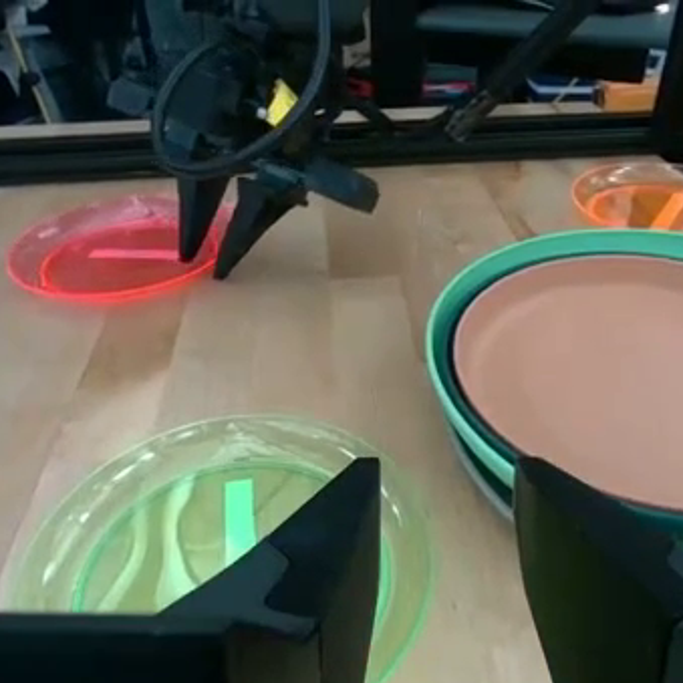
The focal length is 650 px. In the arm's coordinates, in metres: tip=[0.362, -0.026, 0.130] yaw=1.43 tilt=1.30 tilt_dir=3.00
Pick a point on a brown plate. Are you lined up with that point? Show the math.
Brown plate: at (653, 373)
Spot straight below the gripper: below the picture
Offset right in the picture ≈ 0.126 m
Offset up in the picture ≈ 0.190 m
Picture right, in the arm's axes = (cos(yaw), sin(yaw)) = (cos(1.43), sin(1.43)) = (0.140, 0.990)
Picture up, in the arm's axes = (-sin(yaw), cos(yaw)) = (-0.990, 0.140)
Move = offset right × picture right + offset up × picture up = 0.126 × (0.140, 0.990) + 0.190 × (-0.990, 0.140) = (-0.170, 0.151) m
New position = tip + move = (0.362, -0.026) + (-0.170, 0.151) = (0.192, 0.125) m
Distance to move = √((-0.170)² + 0.151²) = 0.227 m
Lined up (within 0.02 m)? 0.227 ≥ 0.02, so no
